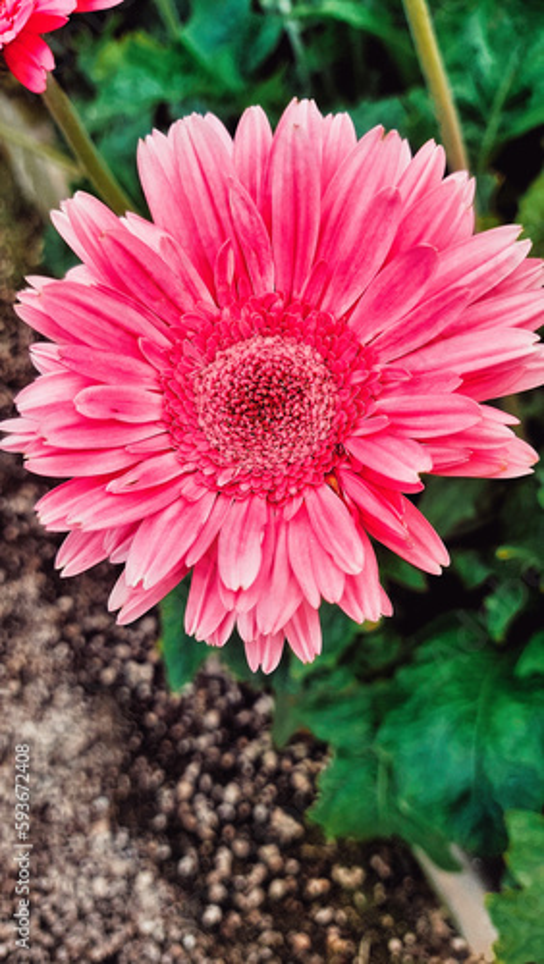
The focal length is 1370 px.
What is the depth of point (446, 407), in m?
0.23
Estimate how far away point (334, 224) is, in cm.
24.3
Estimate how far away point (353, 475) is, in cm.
24.8
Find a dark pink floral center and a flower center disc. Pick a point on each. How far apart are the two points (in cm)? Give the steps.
Dark pink floral center: at (263, 396), depth ≈ 26.9 cm
Flower center disc: at (265, 401), depth ≈ 26.9 cm
Difference in the image plane ≈ 0.1 cm
Depth difference = 26.9 − 26.9 = 0.0 cm
Distance = √(difference in the image plane² + depth difference²) = √(0.1² + 0.0²) = 0.1 cm
